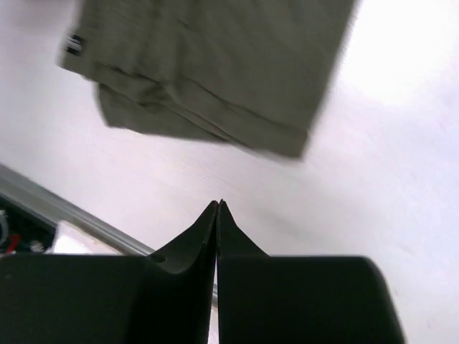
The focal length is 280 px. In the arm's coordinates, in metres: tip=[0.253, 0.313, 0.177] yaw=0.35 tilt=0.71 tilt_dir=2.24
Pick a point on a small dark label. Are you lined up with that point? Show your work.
Small dark label: pixel (75, 42)
Where the gripper would land if lowered straight down: (263, 160)
Gap right in the picture ≈ -0.157 m
Gap up in the picture ≈ 0.109 m
Picture right, in the arm's axes = (cos(yaw), sin(yaw)) = (cos(0.35), sin(0.35)) = (0.939, 0.343)
Picture up, in the arm's axes = (-sin(yaw), cos(yaw)) = (-0.343, 0.939)
Move = gap right · picture right + gap up · picture up = -0.157 · (0.939, 0.343) + 0.109 · (-0.343, 0.939) = (-0.185, 0.048) m
Goal = tip + move = (0.253, 0.313) + (-0.185, 0.048) = (0.068, 0.361) m
Distance to move = √((-0.185)² + 0.048²) = 0.191 m
Lined up (within 0.02 m)? 0.191 ≥ 0.02, so no
